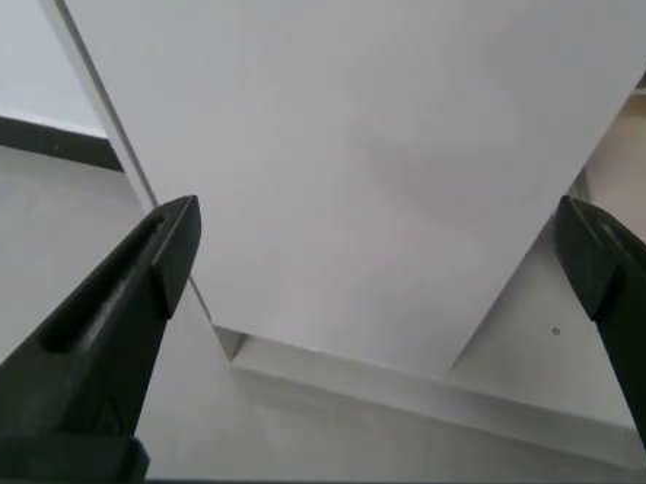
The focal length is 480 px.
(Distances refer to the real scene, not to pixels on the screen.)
the point at <21, 312>–the point at <623, 308> distance	82.3 centimeters
the point at <433, 270> compared to the point at <241, 299>, nearer	the point at <433, 270>
distance from camera to the point at <623, 308>	9.6 centimeters
nearest to cam (the point at <419, 366>|the point at <21, 312>)	the point at <419, 366>
the point at <308, 231> depth	35.0 centimeters
distance the point at <350, 77> to the point at <308, 231>	13.8 centimeters
3D dist the point at <241, 299> to the point at <433, 270>	20.2 centimeters
